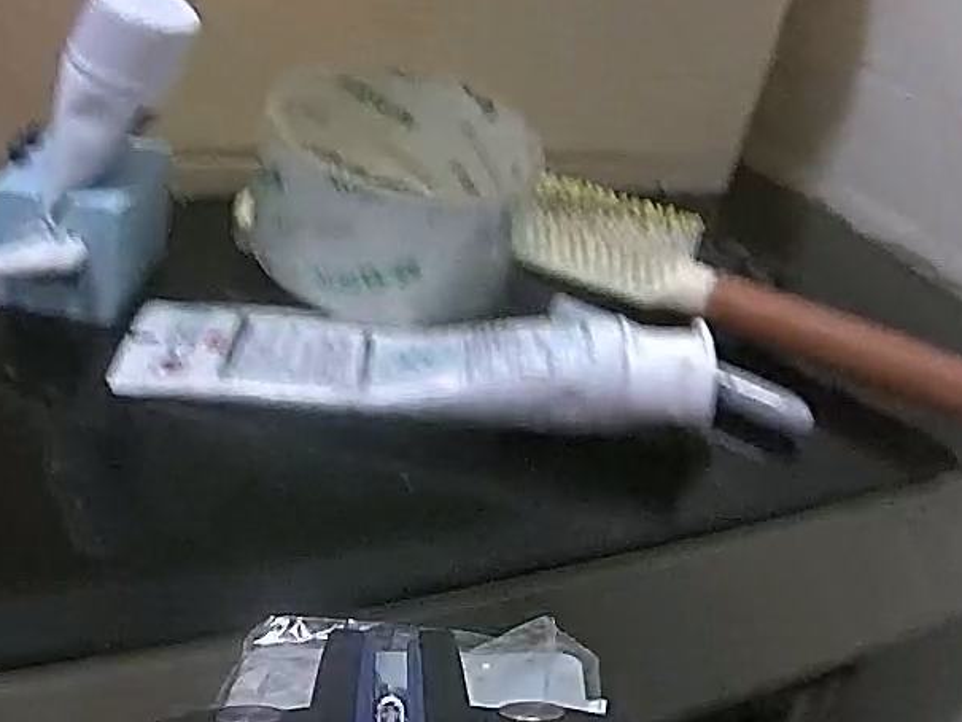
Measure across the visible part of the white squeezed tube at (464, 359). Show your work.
Real size ≈ 16.5 cm
Edges: (128, 331), (729, 381)
Size in the image = √((729 − 128)² + (381 − 331)²) = 603 px
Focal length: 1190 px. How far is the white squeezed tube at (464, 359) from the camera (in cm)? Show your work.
Distance = focal length × real size / size in the image = 1190 × 16.5 / 603 = 32.6 cm
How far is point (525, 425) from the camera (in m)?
0.314
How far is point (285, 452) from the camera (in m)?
0.292
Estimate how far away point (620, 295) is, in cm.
39.1
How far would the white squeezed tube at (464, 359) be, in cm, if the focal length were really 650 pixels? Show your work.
Distance = focal length × real size / size in the image = 650 × 16.5 / 603 = 17.8 cm
